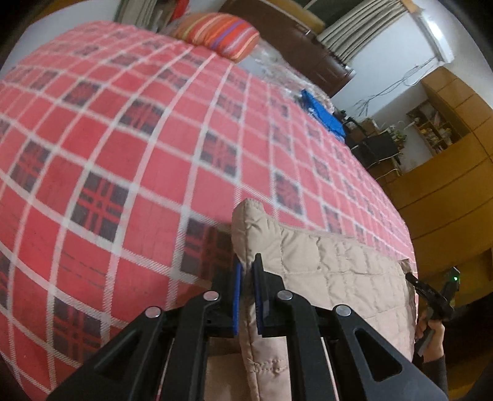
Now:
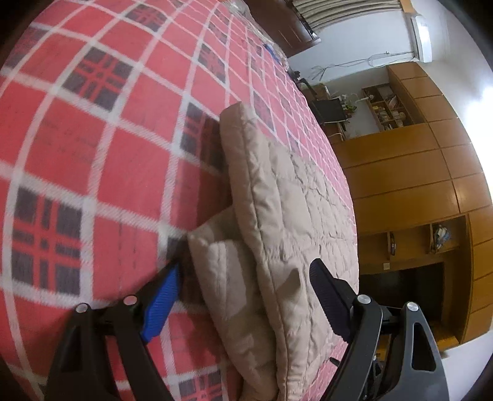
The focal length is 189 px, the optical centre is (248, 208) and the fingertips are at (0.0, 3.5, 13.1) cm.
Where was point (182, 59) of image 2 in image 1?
[180, 163]
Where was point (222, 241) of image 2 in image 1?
[210, 359]
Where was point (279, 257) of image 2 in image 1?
[271, 369]
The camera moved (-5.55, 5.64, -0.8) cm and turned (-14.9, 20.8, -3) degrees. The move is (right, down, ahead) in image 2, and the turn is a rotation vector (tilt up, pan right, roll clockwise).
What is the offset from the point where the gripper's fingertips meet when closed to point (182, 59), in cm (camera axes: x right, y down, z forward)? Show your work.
Same point in image 1: (180, 163)
Lens distortion: too large to triangulate
Depth ~ 13.6 cm
Right of the camera ~ -6.6 cm
Down from the camera ~ -15.0 cm
From the fingertips = (right, down, depth) - fingertips = (-6.6, -15.0, 13.6) - (0.0, 3.5, 13.1) = (-6.6, -18.5, 0.5) cm
Would the fingertips close on that exact spot? no
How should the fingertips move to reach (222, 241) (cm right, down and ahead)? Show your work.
Same point in image 1: (210, 359)
Lens distortion: too large to triangulate
Depth ~ 12.0 cm
Right of the camera = (x - centre x) * depth / focal length = (222 - 248) * 12.0 / 189 = -1.7 cm
Down from the camera = (y - centre y) * depth / focal length = (241 - 208) * 12.0 / 189 = 2.1 cm
From the fingertips = (right, down, depth) - fingertips = (-1.7, 2.1, 12.0) - (0.0, 3.5, 13.1) = (-1.7, -1.4, -1.1) cm
Would the fingertips close on that exact spot? maybe
